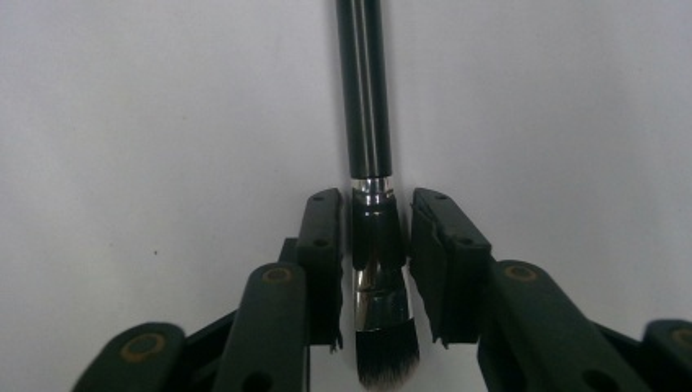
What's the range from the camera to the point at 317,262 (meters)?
Depth: 0.068 meters.
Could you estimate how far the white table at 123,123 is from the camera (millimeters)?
Approximately 104 millimeters.
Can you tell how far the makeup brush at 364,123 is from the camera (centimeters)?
The depth is 8.5 centimeters.
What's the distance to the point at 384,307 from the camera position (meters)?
I'd estimate 0.090 meters.
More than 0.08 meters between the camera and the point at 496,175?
Yep
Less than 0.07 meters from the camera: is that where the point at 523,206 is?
Nope
